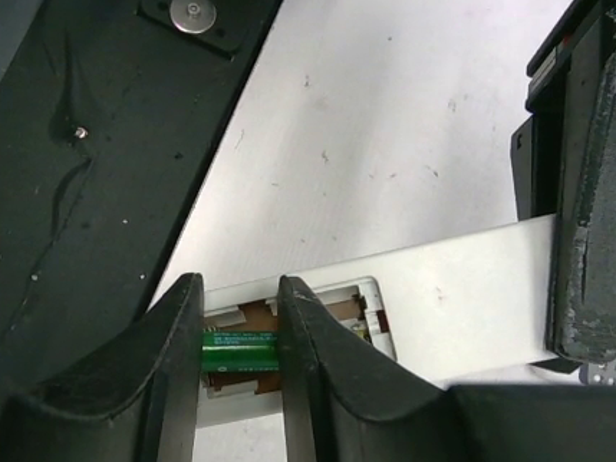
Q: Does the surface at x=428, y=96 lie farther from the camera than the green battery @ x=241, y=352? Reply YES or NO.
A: YES
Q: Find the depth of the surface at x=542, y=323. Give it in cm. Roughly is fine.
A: 14 centimetres or so.
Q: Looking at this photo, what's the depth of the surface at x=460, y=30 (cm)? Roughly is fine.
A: That's 42 centimetres.
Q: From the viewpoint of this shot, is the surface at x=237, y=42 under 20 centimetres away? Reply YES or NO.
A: NO
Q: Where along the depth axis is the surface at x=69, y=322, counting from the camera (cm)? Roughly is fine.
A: It's 31 centimetres away.
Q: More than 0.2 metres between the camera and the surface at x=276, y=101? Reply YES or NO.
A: YES
